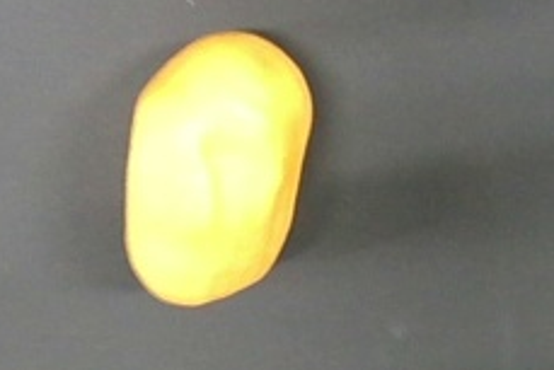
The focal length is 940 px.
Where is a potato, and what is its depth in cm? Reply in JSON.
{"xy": [214, 168], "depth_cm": 28.8}
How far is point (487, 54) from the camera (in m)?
0.328
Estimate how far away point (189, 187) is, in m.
0.290
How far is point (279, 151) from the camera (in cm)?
29.3
